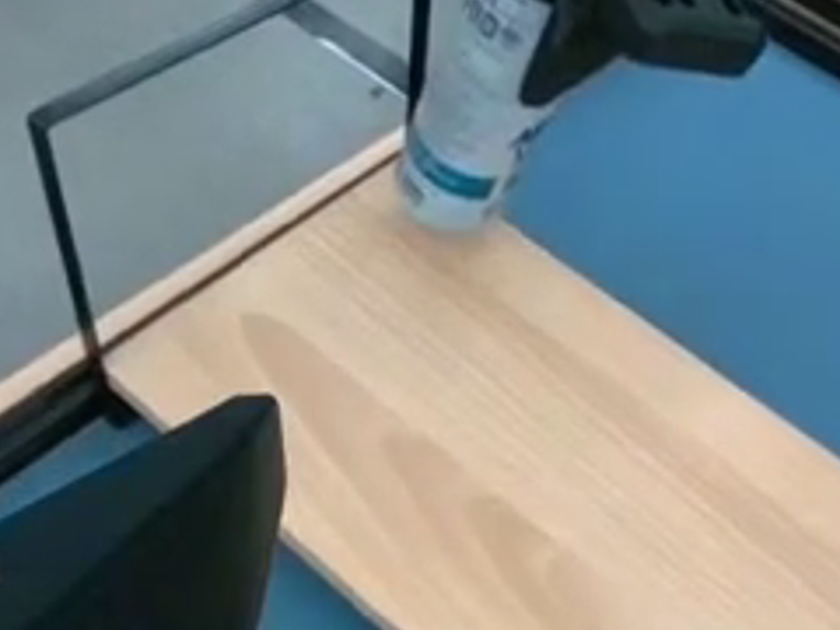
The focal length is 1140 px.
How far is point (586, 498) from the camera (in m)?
0.491
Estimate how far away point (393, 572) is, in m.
0.453
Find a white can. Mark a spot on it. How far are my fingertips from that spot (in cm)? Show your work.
Where the fingertips would meet: at (635, 447), depth ≈ 11.0 cm
White can: at (470, 131), depth ≈ 51.7 cm
Forward = object depth - fingertip depth = 51.7 - 11.0 = 40.7 cm
Right of the fingertips ≈ -3.7 cm
Down from the fingertips ≈ -7.3 cm
Distance = √(forward² + right² + down²) = √(40.7² + (-3.7)² + (-7.3)²) = 41.5 cm
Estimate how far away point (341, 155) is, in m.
1.719
